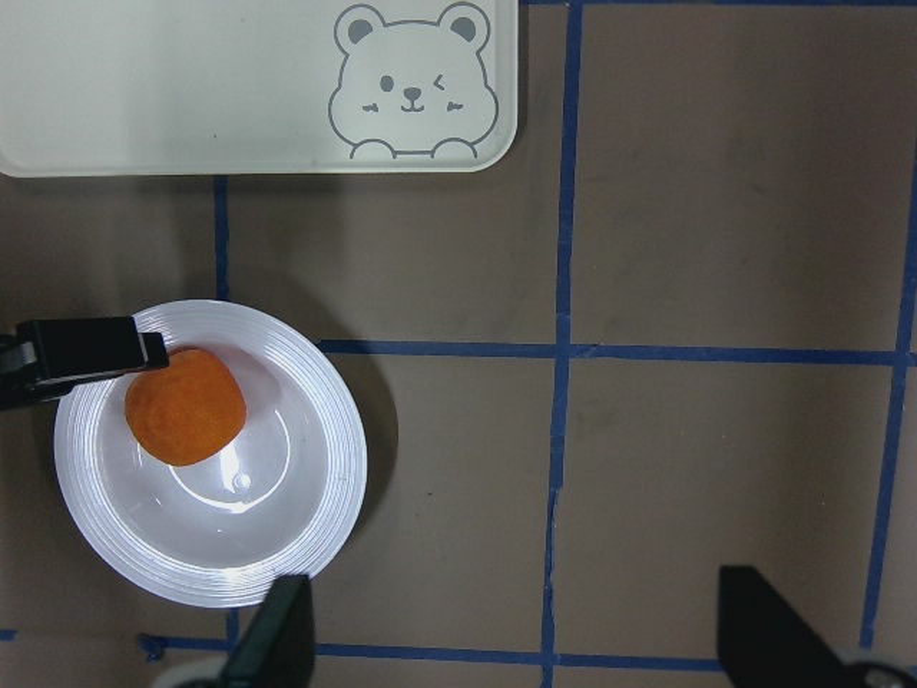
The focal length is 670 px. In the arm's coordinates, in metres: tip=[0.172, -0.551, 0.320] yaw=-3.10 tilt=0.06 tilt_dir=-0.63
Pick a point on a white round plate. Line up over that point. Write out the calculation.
White round plate: at (202, 533)
Spot straight below the gripper: (499, 389)
Offset right in the picture ≈ -0.222 m
Offset up in the picture ≈ -0.105 m
Picture right, in the arm's axes = (cos(yaw), sin(yaw)) = (cos(-3.10), sin(-3.10)) = (-0.999, -0.042)
Picture up, in the arm's axes = (-sin(yaw), cos(yaw)) = (0.042, -0.999)
Move = offset right * picture right + offset up * picture up = -0.222 * (-0.999, -0.042) + (-0.105) * (0.042, -0.999) = (0.217, 0.114) m
Goal = tip + move = (0.172, -0.551) + (0.217, 0.114) = (0.389, -0.437) m
Distance to move = sqrt(0.217^2 + 0.114^2) = 0.245 m
Lined up already (within 0.02 m)? 0.245 >= 0.02, so no
